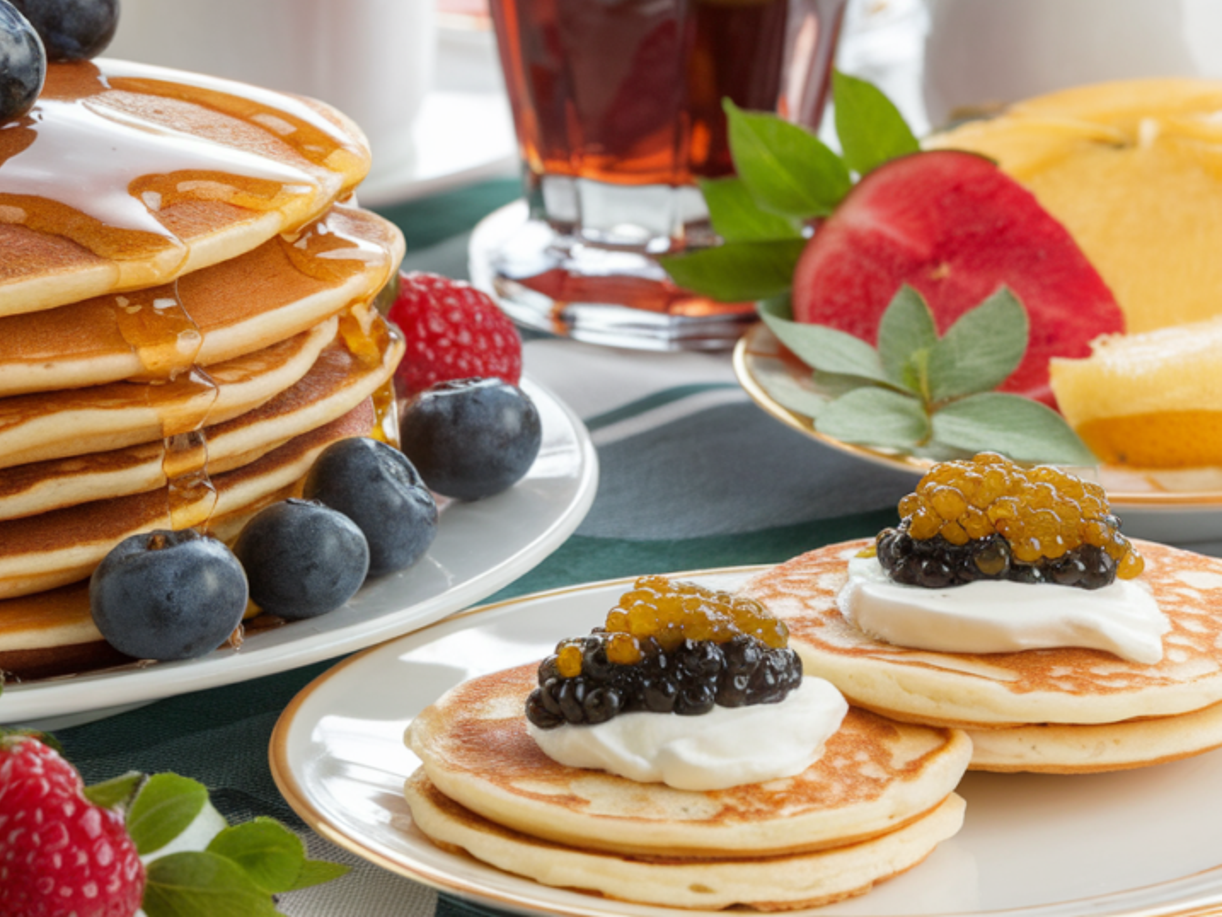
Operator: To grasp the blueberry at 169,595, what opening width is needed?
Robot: Approx. 0.018 meters
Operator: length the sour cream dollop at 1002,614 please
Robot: Approx. 0.039 meters
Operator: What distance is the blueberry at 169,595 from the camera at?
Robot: Approx. 0.334 meters
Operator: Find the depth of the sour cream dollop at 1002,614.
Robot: Approx. 0.334 meters
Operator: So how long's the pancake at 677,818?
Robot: Approx. 0.057 meters
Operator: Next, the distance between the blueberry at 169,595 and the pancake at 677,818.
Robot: Approx. 0.066 meters
